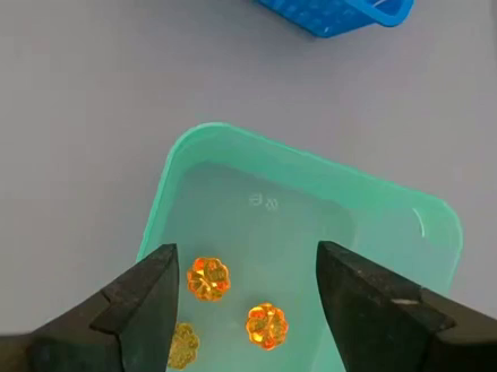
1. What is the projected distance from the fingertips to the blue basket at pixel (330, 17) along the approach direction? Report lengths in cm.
About 10.2 cm.
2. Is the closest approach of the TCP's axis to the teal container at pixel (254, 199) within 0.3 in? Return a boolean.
False
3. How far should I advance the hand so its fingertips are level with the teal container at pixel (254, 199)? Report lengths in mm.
About 96 mm.
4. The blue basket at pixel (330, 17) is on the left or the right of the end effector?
Right.
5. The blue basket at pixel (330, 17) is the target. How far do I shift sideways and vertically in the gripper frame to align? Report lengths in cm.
Right 4.6 cm; up 7.8 cm.
